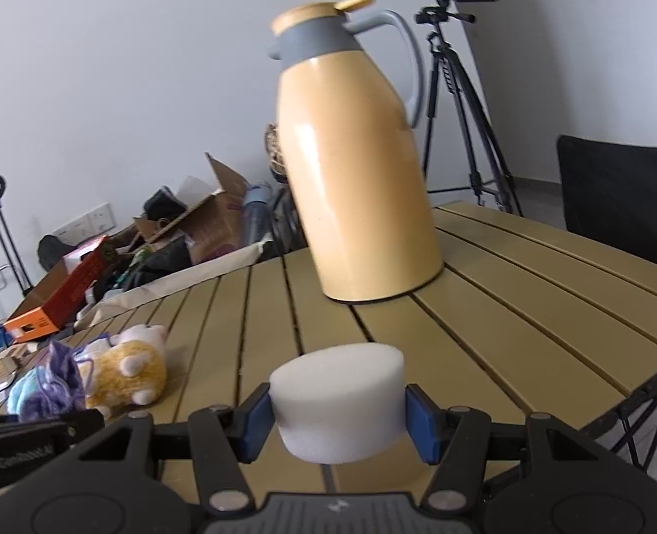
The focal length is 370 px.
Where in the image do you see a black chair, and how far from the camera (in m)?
(633,204), 0.393 m

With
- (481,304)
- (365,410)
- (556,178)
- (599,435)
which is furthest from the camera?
(556,178)

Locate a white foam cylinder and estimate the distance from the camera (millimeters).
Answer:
(339, 406), 110 millimeters

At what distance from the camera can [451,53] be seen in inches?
34.35

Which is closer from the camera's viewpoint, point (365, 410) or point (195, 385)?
point (365, 410)

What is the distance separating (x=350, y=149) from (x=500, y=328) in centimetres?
19.8

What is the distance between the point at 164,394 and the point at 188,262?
447mm

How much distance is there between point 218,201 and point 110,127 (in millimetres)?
645

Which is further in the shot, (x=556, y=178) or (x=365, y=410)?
(x=556, y=178)

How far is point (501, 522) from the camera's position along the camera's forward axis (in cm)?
4.3

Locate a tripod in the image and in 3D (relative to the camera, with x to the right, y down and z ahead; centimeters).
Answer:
(464, 104), at (39.5, -49.1, 97.6)

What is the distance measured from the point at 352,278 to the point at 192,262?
0.474m

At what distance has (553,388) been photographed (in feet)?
0.598

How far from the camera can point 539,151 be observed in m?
2.183

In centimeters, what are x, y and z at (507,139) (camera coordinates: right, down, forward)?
(133.8, -100.2, 247.1)

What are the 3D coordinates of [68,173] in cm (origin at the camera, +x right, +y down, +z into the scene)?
(-91.5, -35.5, 104.4)

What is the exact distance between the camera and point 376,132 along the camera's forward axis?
32.1cm

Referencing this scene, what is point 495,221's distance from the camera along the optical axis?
50.2 centimetres

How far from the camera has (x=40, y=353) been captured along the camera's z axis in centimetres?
60.2

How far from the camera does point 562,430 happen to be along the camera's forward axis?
0.070m
